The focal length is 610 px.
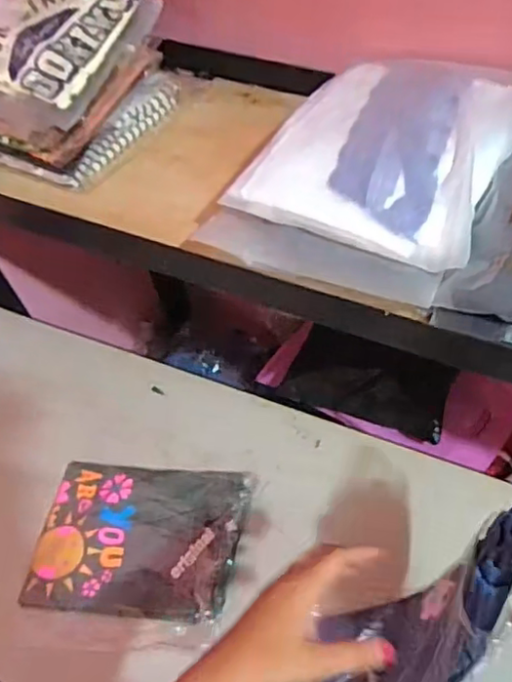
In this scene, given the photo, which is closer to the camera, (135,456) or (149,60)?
(135,456)

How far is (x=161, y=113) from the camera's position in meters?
0.98

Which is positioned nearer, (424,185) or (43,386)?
(424,185)

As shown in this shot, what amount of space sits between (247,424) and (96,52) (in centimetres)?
50.3

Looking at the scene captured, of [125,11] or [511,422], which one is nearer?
[125,11]

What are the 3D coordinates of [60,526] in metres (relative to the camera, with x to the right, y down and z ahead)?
(-0.231, 0.229, 0.743)

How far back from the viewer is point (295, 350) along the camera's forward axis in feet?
3.87

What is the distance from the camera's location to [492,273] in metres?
0.60

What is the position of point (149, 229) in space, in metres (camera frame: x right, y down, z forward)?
(-0.121, -0.125, 0.803)

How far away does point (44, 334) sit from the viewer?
0.93 metres

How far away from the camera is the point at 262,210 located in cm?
69.8

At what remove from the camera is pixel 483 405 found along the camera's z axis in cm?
112.8

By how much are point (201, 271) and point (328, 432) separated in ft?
2.44

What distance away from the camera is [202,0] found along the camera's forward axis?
1.05 meters

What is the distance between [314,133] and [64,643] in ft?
2.06

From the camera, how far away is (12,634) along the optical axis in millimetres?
667

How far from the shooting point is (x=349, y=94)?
31.01 inches

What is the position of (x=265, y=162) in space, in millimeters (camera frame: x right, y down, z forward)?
(18, -188, 724)

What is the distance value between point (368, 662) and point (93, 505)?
46.5 centimetres

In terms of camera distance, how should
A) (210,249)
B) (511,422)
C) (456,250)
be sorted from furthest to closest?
(511,422) > (210,249) > (456,250)

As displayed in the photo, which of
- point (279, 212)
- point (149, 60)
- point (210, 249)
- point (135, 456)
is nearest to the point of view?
point (279, 212)

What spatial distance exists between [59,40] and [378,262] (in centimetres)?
50.6

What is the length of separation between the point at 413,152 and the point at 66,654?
656 millimetres
